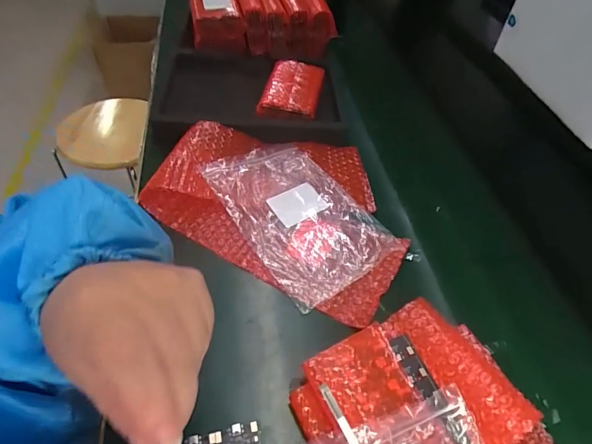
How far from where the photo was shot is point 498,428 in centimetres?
32.4

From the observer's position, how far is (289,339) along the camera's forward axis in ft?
1.279

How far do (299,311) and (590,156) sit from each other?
3.165 feet

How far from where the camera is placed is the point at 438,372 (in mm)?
364

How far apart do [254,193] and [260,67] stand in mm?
482

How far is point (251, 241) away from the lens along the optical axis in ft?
1.517

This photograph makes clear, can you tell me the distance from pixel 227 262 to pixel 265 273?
0.047 metres

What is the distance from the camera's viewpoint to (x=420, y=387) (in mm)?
355

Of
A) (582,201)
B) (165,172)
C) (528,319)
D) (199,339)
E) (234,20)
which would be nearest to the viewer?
(199,339)

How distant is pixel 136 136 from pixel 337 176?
34.02 inches

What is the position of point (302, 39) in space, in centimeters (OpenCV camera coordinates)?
(1.3, -36.1, 75.3)

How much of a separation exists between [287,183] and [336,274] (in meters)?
0.159

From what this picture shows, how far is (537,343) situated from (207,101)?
1.139 metres

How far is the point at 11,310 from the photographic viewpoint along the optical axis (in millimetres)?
191

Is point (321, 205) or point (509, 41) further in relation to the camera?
point (321, 205)

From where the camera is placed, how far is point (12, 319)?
0.191 m

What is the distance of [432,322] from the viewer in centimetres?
38.7

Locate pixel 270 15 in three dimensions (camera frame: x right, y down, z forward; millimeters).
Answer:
(-48, -389, 717)

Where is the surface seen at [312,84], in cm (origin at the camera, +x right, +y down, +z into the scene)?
(2.8, -23.0, 63.5)

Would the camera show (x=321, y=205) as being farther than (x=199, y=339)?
Yes

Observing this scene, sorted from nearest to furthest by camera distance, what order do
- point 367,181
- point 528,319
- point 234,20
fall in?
point 367,181 → point 234,20 → point 528,319

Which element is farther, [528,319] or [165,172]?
[528,319]

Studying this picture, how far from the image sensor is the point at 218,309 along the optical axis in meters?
0.398
